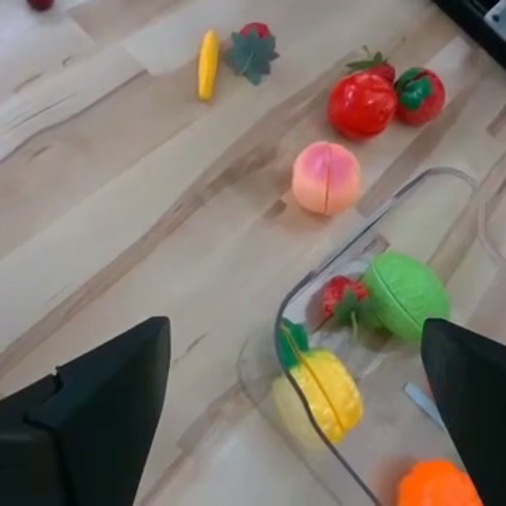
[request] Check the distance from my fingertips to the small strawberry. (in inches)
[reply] 8 inches
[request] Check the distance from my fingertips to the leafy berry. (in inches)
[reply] 12 inches
